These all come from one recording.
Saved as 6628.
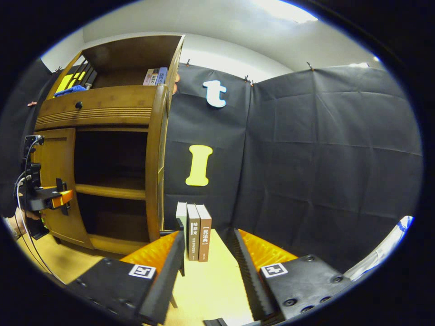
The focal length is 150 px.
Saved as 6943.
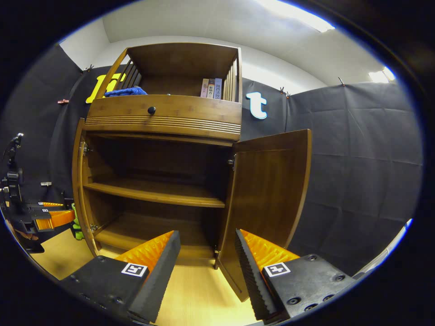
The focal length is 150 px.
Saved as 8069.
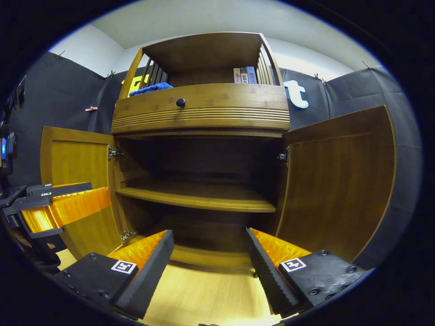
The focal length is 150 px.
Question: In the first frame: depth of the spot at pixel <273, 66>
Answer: 142.1 centimetres

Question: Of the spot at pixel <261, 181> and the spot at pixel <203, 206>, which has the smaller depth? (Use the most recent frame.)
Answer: the spot at pixel <203, 206>

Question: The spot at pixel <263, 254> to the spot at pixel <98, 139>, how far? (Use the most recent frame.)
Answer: 51.4 centimetres

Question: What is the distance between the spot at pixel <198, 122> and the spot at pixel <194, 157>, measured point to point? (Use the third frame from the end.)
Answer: 28.8 centimetres

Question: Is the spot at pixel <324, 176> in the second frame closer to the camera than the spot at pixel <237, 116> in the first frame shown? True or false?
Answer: true

